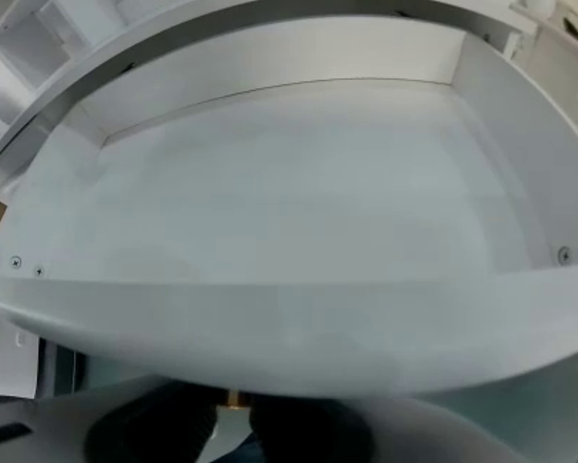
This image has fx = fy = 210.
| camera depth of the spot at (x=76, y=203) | 20 cm. |
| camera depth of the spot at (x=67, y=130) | 19 cm. |
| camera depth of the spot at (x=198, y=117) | 23 cm. |
